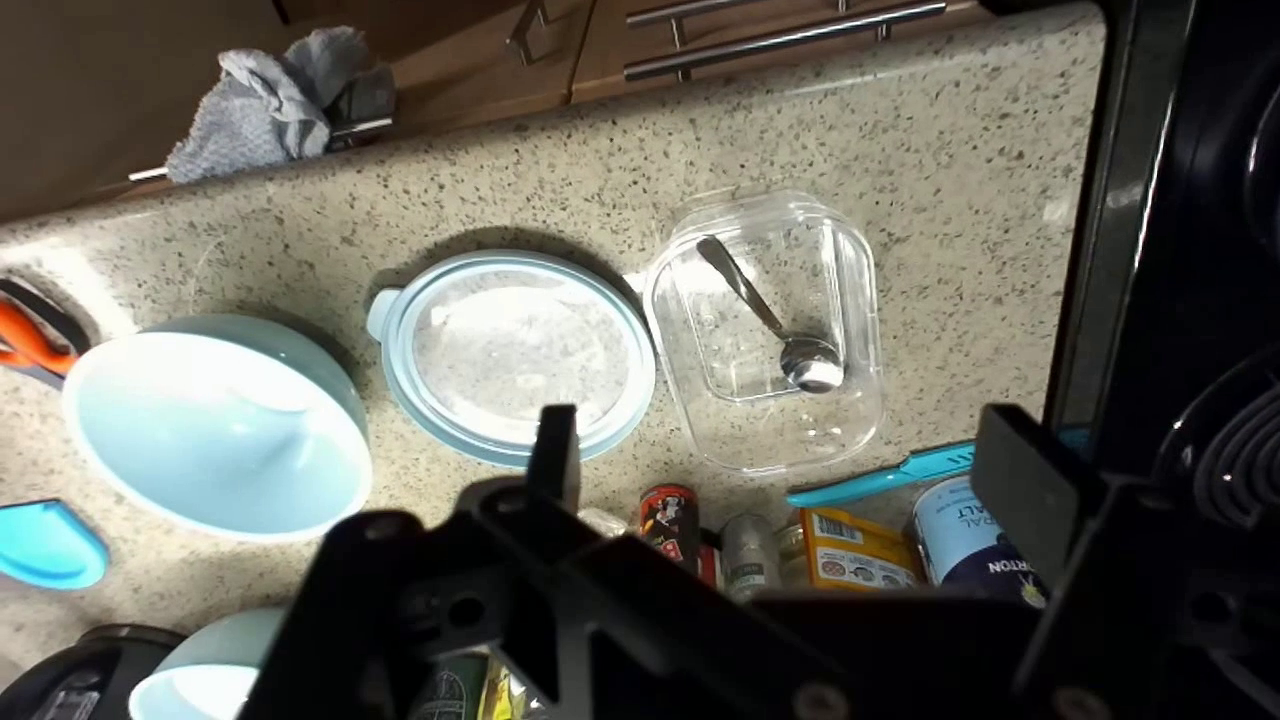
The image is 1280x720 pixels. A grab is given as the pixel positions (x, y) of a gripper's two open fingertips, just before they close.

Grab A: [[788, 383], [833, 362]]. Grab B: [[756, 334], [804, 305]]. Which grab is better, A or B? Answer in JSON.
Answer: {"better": "B", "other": "finger_hits_object"}

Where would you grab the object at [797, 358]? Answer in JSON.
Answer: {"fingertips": [[747, 315], [790, 297]]}

